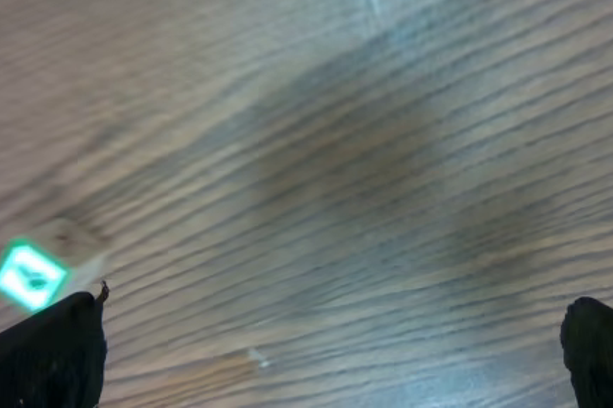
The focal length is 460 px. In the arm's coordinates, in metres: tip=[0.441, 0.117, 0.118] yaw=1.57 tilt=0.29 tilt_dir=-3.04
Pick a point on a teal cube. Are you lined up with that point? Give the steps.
Teal cube: pixel (31, 276)
Spot straight below the gripper: (353, 187)
Offset right in the picture ≈ -0.142 m
Offset up in the picture ≈ -0.036 m
Picture right, in the arm's axes = (cos(yaw), sin(yaw)) = (cos(1.57), sin(1.57)) = (0.001, 1.000)
Picture up, in the arm's axes = (-sin(yaw), cos(yaw)) = (-1.000, 0.001)
Move = offset right * picture right + offset up * picture up = -0.142 * (0.001, 1.000) + (-0.036) * (-1.000, 0.001) = (0.036, -0.142) m
Goal = tip + move = (0.441, 0.117) + (0.036, -0.142) = (0.477, -0.025) m
Distance to move = sqrt(0.036^2 + (-0.142)^2) = 0.146 m
Lined up (within 0.02 m)? 0.146 >= 0.02, so no
